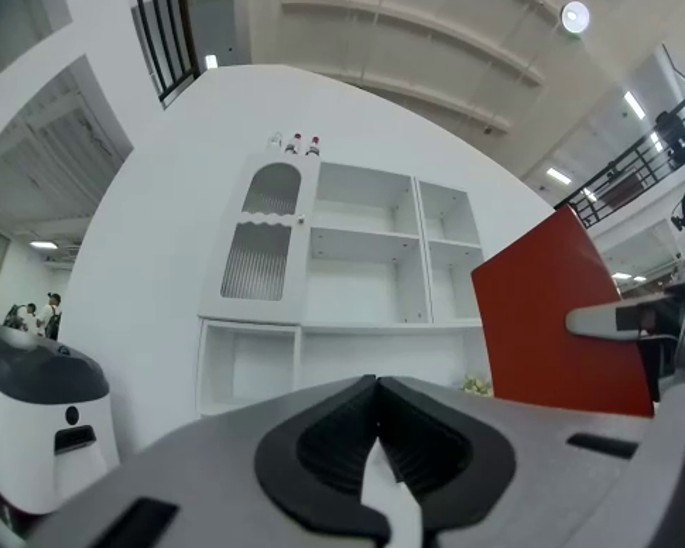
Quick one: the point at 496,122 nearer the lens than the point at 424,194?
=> nope
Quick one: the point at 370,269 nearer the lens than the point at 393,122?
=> yep
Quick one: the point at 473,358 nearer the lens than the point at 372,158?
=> yep
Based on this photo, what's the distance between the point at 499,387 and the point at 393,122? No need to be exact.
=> around 185 centimetres
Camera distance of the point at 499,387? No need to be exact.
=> around 20 centimetres
